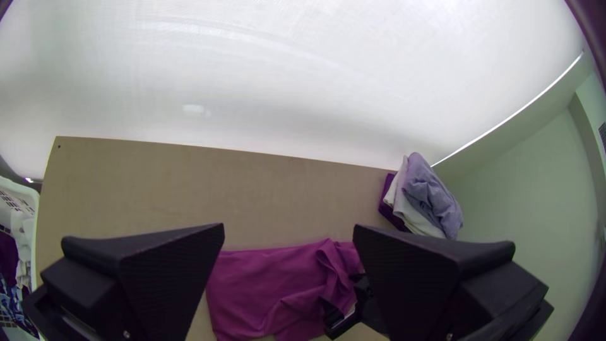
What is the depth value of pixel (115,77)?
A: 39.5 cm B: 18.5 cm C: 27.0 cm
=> C: 27.0 cm
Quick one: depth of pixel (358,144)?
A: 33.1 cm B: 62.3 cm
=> B: 62.3 cm
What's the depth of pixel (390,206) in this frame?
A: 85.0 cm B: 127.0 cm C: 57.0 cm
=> C: 57.0 cm
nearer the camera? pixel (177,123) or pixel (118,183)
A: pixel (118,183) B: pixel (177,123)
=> A: pixel (118,183)
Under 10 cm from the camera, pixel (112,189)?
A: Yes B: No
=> B: No
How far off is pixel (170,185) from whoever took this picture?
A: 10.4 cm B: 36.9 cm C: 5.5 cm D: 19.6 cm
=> B: 36.9 cm
